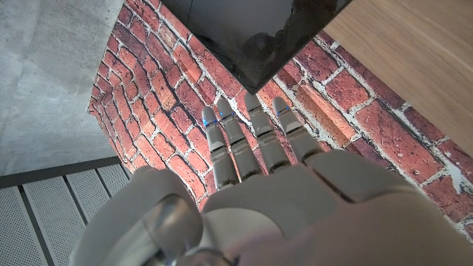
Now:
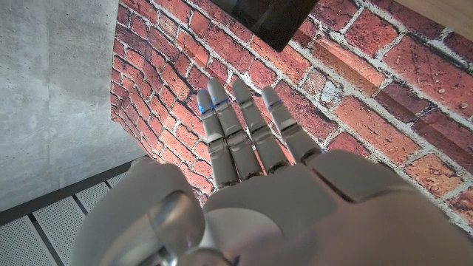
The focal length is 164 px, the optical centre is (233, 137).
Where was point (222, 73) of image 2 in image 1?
[211, 93]
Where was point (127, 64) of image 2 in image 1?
[118, 61]
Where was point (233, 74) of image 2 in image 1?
[221, 96]
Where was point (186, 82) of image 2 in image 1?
[174, 93]
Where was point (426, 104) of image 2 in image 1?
[387, 164]
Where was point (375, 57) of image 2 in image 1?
[348, 112]
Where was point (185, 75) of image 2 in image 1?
[174, 86]
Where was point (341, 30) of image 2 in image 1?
[323, 82]
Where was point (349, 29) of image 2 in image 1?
[330, 82]
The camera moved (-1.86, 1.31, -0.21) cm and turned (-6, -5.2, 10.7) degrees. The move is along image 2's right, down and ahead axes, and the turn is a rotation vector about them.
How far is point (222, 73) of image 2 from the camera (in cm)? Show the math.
In image 1: (211, 93)
Lens distortion: small, but non-square pixels can throw off triangulation
Depth by eye ≈ 54.2 cm
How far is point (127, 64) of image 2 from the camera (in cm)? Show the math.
In image 1: (118, 61)
Lens distortion: small, but non-square pixels can throw off triangulation
Depth by eye ≈ 78.1 cm
